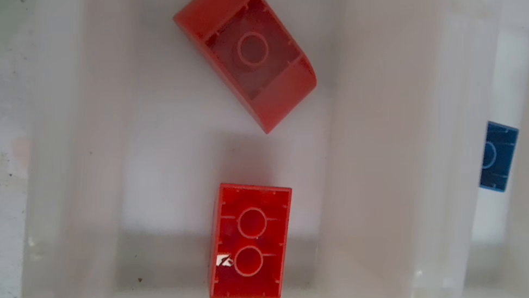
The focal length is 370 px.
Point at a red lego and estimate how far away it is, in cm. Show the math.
Pixel: (228, 20)
Endpoints: (218, 74), (281, 23)
Apparent span = √((281 − 218)² + (74 − 23)²) = 81 px
Physical span ≈ 3.3 cm
Distance from the camera = focal length × physical span / apparent span = 370 × 3.3 / 81 = 15.1 cm
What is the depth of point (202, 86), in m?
0.169
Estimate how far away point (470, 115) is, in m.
0.117
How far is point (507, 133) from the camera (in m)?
0.187
